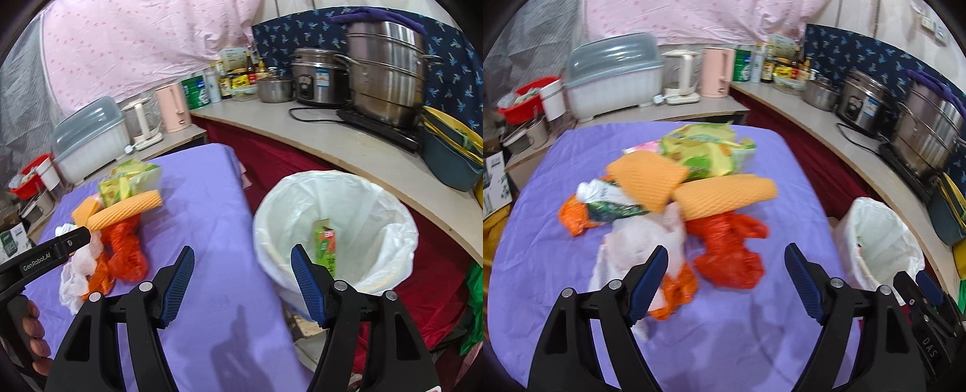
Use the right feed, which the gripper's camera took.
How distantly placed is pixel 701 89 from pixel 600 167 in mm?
630

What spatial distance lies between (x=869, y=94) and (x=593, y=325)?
1.016 m

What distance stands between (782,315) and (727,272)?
3.97 inches

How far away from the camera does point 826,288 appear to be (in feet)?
0.224

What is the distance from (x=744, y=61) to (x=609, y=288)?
3.341 ft

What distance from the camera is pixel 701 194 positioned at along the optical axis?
0.199 meters

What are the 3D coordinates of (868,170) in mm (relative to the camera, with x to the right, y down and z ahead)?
(404, -71, 406)

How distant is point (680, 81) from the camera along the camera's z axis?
614mm

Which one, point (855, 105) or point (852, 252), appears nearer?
point (852, 252)

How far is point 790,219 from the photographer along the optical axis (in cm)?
30.8

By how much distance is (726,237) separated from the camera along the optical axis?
0.703 feet

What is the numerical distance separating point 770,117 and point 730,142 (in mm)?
546

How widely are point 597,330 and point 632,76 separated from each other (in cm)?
71.0

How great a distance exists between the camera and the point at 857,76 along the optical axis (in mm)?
518

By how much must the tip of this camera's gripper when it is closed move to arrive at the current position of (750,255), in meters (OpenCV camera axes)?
(0.030, 0.036, 0.078)

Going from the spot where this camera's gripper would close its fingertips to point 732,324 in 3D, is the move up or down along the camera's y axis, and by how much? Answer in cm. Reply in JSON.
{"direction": "down", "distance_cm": 11.8}

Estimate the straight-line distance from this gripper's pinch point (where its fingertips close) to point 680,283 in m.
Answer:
0.096

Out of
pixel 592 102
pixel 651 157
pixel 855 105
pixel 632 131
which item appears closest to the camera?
pixel 651 157

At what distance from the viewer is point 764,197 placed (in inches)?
9.53

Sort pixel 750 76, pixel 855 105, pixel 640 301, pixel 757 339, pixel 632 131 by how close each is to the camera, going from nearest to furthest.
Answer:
1. pixel 640 301
2. pixel 757 339
3. pixel 632 131
4. pixel 855 105
5. pixel 750 76

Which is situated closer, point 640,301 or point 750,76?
point 640,301

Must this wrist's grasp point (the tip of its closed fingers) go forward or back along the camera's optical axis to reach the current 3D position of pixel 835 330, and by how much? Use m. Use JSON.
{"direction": "back", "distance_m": 0.087}

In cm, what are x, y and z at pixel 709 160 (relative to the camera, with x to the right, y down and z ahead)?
(-2.2, -5.1, 26.7)

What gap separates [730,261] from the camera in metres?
0.196

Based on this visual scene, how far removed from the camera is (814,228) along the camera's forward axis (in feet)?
0.987

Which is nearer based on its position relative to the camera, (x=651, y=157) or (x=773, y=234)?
(x=651, y=157)

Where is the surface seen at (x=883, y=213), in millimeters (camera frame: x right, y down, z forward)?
(397, 46, 341)
